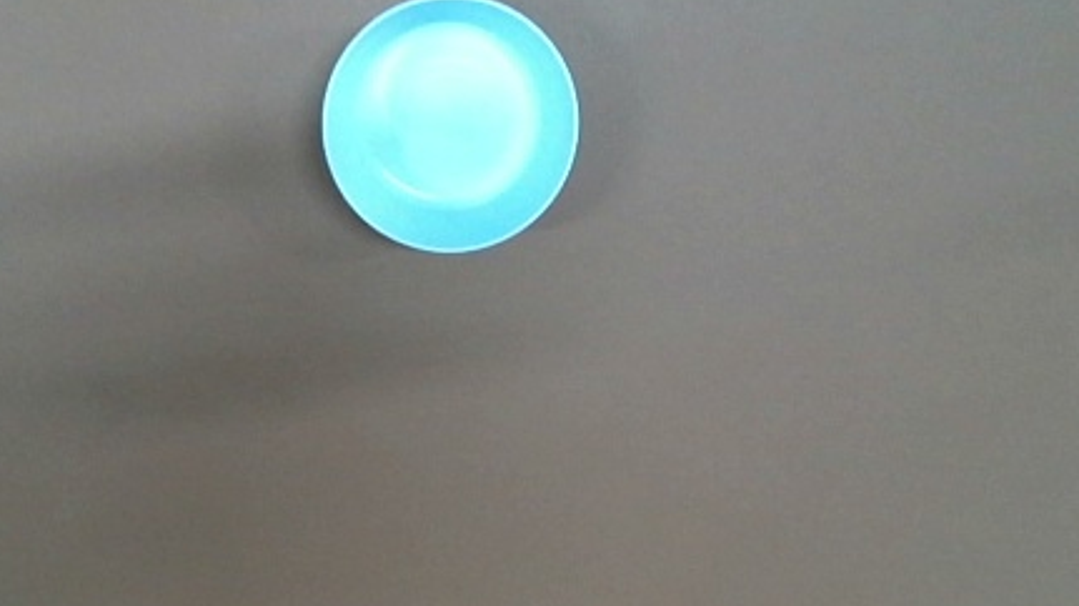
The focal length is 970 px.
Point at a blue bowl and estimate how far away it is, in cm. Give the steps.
Position in the image: (454, 123)
Endpoints: (326, 165), (573, 83)
Span in pixels = √((573 − 326)² + (165 − 83)²) = 260 px
Physical span ≈ 12.5 cm
Depth = focal length × physical span ÷ span in pixels = 970 × 12.5 ÷ 260 = 46.6 cm
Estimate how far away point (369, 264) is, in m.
0.515
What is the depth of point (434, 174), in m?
0.494
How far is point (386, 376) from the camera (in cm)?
53.4
